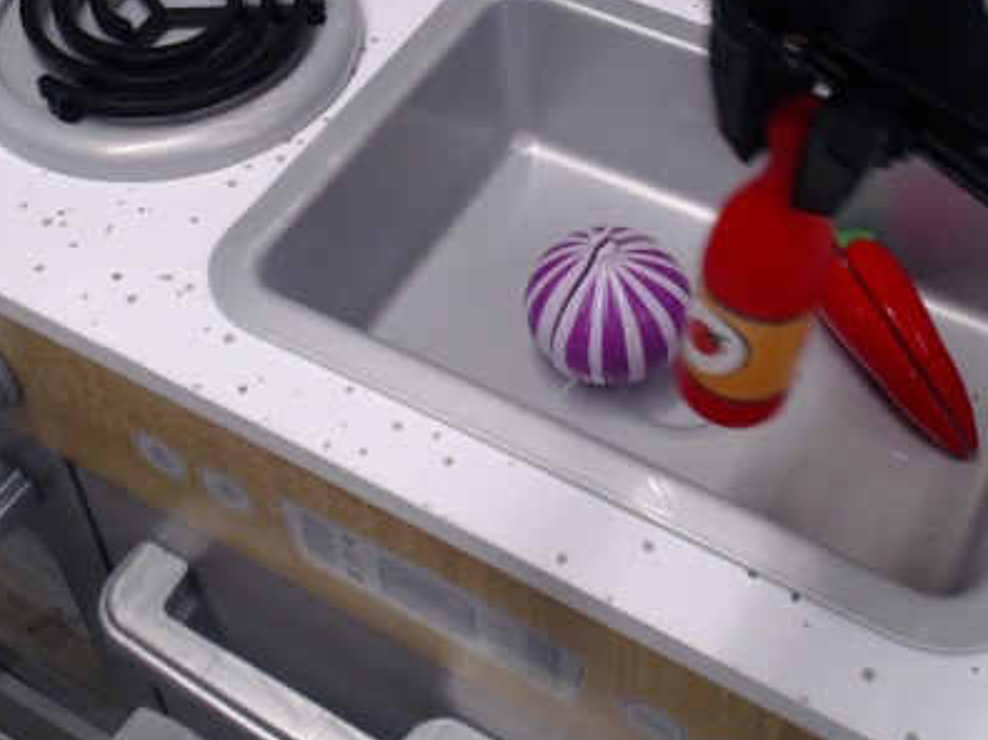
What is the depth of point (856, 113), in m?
0.319
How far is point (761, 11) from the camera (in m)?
0.335
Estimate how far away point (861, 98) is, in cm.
31.9
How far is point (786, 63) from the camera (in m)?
0.361
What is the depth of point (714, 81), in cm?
35.5
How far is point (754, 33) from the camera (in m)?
0.332
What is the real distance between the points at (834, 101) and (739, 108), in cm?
3.7
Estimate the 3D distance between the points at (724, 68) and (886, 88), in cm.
4.2
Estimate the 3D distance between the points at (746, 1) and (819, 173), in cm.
4.4
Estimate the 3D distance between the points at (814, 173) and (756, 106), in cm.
2.5
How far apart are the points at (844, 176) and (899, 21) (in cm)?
4.2
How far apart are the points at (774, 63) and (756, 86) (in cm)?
0.7
